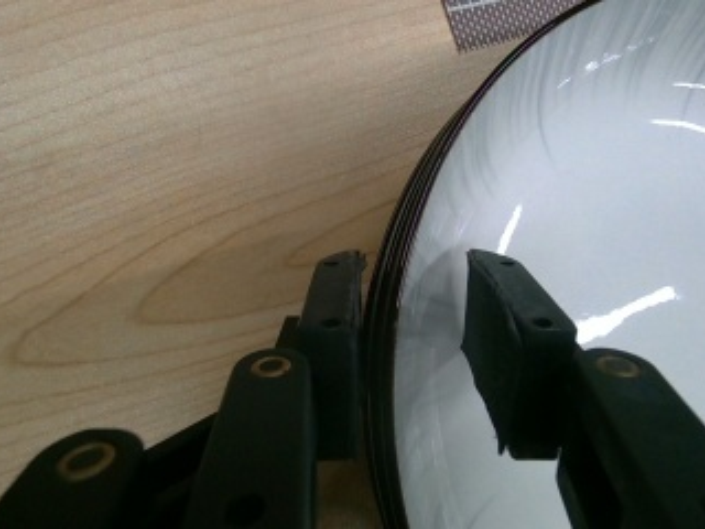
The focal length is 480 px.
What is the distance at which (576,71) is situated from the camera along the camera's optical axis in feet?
0.317

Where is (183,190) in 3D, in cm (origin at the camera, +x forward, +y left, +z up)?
(12.4, 4.3, 1.9)

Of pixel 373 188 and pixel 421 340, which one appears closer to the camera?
pixel 421 340

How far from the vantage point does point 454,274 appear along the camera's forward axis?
101 mm

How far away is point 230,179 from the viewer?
127 millimetres

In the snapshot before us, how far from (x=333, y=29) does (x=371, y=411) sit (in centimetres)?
10.7

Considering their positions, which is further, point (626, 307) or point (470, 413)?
point (626, 307)

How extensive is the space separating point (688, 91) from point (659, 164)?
1.9 centimetres

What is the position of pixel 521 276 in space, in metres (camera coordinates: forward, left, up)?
(0.086, -0.031, -0.002)

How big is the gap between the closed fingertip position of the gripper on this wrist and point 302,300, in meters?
0.031

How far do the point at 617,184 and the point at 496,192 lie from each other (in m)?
0.044

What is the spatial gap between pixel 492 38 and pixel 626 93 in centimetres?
5.3

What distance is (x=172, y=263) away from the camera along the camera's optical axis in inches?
4.82

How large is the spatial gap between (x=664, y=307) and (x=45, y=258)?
0.540ft

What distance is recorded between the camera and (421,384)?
96 mm

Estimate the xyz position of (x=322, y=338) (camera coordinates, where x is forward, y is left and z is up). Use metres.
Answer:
(0.072, 0.004, -0.011)

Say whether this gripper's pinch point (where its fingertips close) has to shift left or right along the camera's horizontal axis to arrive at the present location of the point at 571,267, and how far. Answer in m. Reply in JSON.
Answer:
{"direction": "right", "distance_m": 0.043}

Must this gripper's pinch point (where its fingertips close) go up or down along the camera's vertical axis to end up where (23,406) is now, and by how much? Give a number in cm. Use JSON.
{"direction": "down", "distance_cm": 2.5}

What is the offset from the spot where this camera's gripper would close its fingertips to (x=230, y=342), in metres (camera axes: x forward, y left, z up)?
(0.011, 0.045, -0.012)

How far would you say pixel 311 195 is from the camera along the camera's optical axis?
0.131 m

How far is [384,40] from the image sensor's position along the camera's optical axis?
0.453 feet

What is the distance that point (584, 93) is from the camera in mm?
101

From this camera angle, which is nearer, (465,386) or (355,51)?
(465,386)

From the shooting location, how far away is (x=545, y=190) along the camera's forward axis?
0.370 feet

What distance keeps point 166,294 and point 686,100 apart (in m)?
0.138
